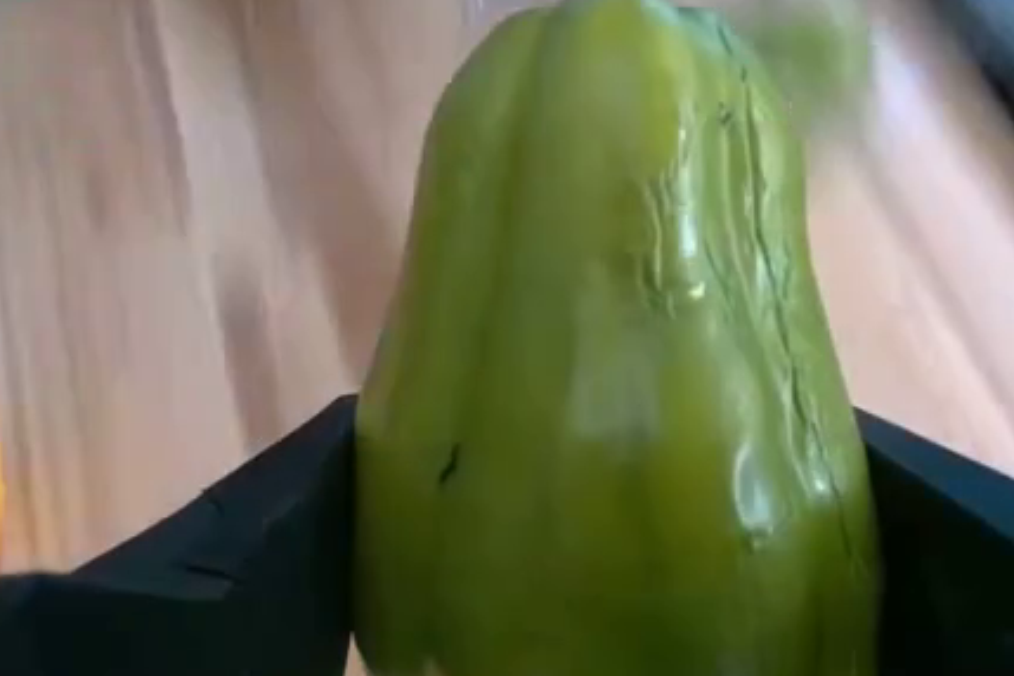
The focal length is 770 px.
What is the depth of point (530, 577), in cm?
6.9
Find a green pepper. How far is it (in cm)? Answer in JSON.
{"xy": [613, 369], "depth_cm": 7.0}
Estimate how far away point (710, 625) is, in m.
0.067
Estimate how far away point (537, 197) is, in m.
0.078
